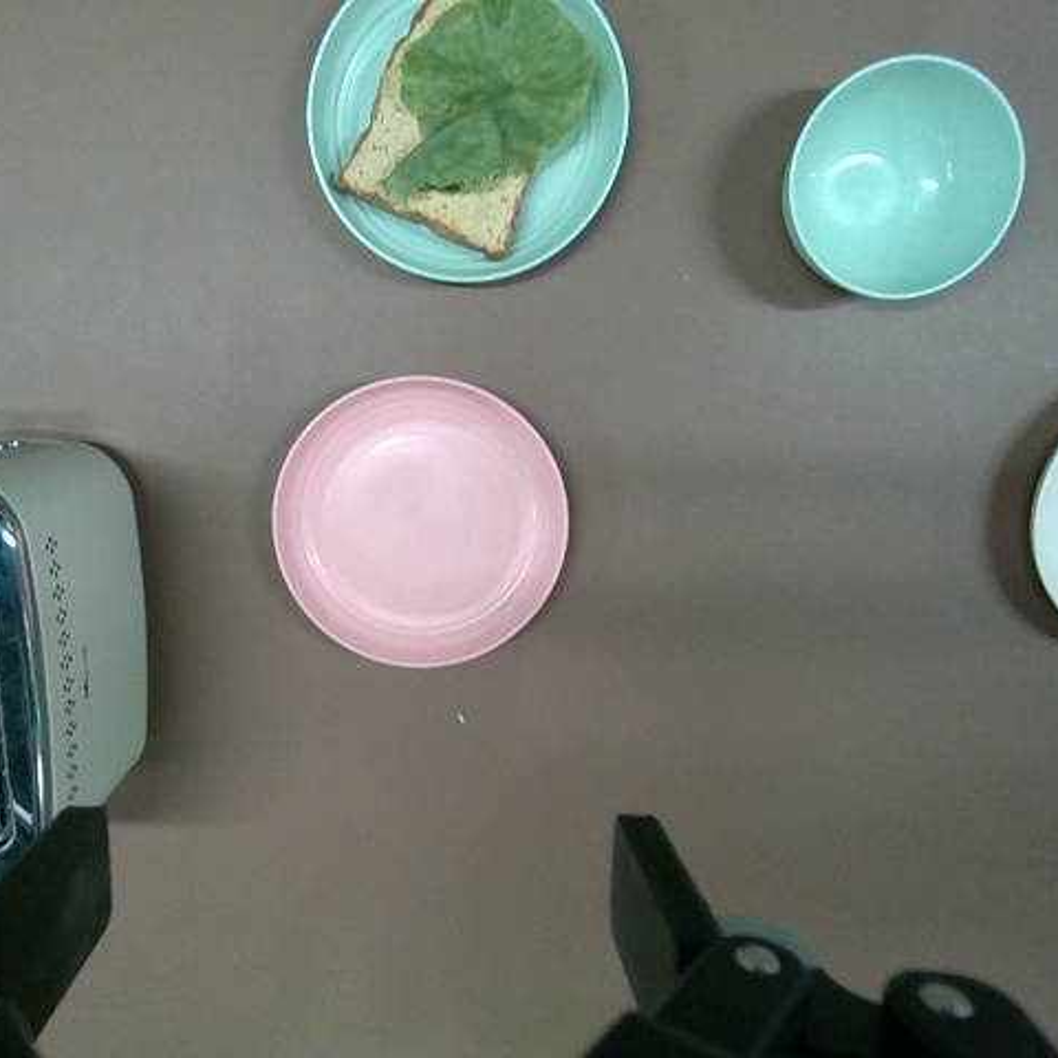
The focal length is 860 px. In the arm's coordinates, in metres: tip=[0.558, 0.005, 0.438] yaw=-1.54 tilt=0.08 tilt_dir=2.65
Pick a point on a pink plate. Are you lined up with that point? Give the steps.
Pink plate: pixel (422, 497)
Where the gripper would land: (427, 531)
Gap right in the picture ≈ -0.003 m
Gap up in the picture ≈ 0.024 m
Picture right, in the arm's axes = (cos(yaw), sin(yaw)) = (cos(-1.54), sin(-1.54)) = (0.031, -1.000)
Picture up, in the arm's axes = (-sin(yaw), cos(yaw)) = (1.000, 0.031)
Move = gap right × picture right + gap up × picture up = -0.003 × (0.031, -1.000) + 0.024 × (1.000, 0.031) = (0.024, 0.004) m
Target = tip + move = (0.558, 0.005) + (0.024, 0.004) = (0.582, 0.009) m
Distance to move = √(0.024² + 0.004²) = 0.024 m
Lined up (within 0.02 m)? 0.024 ≥ 0.02, so no
